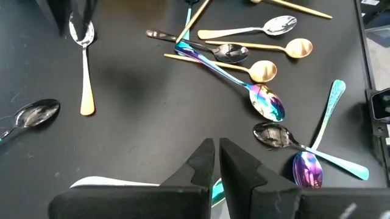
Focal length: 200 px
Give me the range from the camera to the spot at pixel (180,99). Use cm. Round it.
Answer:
Roughly 29 cm.
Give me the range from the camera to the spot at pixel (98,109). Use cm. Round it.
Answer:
Roughly 28 cm.
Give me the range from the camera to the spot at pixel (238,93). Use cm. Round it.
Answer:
Roughly 30 cm.
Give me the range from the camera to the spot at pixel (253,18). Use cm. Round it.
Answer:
Roughly 36 cm.
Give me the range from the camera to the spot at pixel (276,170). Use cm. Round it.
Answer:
Roughly 27 cm.
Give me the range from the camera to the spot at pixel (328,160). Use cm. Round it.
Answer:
Roughly 28 cm.
